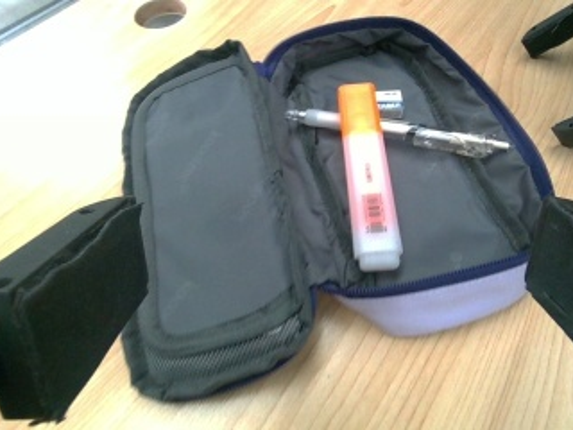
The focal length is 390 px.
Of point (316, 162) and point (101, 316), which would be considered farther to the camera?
point (316, 162)

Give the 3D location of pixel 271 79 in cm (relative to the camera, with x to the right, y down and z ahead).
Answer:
(-1.0, -9.6, 27.6)

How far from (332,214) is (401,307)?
2.88 inches

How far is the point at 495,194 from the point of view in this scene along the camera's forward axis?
0.228 metres

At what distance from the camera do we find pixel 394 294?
0.182 metres

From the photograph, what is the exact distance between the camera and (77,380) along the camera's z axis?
6.9 cm

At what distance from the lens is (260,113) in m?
0.241

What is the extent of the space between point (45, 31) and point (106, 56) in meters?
0.077

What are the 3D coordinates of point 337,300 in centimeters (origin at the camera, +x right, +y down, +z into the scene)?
(2.9, 4.8, 21.7)

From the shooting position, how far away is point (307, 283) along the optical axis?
19.2cm

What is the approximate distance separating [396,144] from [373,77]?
6.3 centimetres

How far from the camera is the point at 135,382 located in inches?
7.67

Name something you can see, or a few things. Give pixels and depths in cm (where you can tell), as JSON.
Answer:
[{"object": "orange highlighter", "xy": [369, 180], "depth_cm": 21.5}, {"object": "grey pencil case", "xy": [219, 223], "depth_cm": 21.9}, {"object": "clear pen", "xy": [432, 137]}]

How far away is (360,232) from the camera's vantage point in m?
0.205

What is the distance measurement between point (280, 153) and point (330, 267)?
3.14 inches

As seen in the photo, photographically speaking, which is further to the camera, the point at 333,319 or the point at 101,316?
the point at 333,319

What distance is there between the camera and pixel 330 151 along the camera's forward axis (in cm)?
26.2
